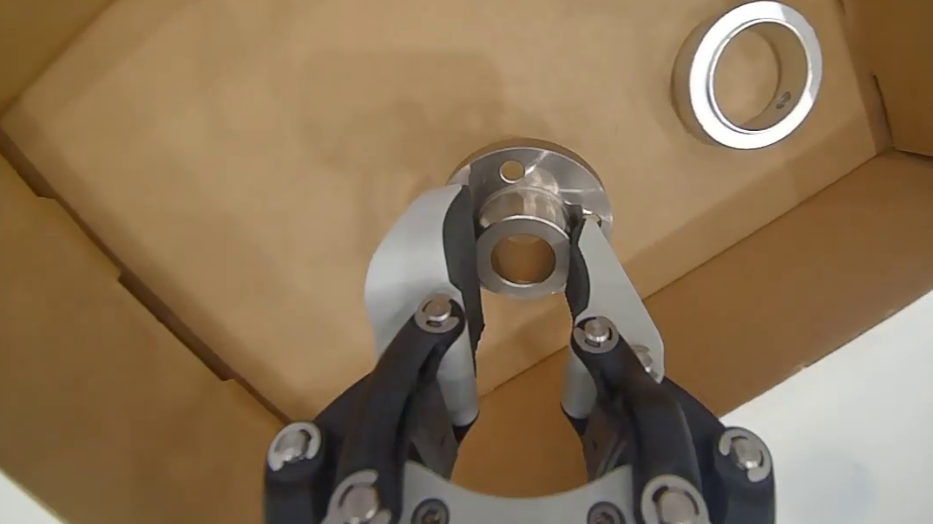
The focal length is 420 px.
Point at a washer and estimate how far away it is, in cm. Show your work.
Position in the image: (785, 26)
Edge pixels: (678, 112), (819, 44)
Size in pixels = √((819 − 678)² + (112 − 44)²) = 157 px
Actual size ≈ 5.2 cm
Distance = focal length × actual size ÷ size in pixels = 420 × 5.2 ÷ 157 = 13.9 cm
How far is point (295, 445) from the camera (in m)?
0.071
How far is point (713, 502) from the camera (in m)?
0.068
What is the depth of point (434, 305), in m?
0.098
